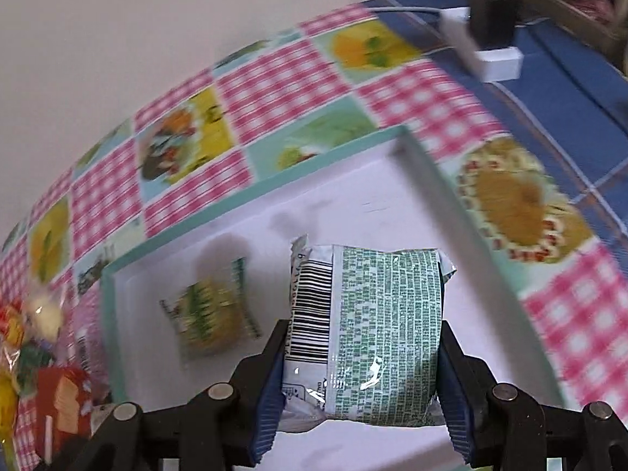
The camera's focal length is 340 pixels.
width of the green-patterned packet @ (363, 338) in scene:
46 mm.
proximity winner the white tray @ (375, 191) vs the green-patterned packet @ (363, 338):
The green-patterned packet.
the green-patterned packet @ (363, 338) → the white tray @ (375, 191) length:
172 mm.
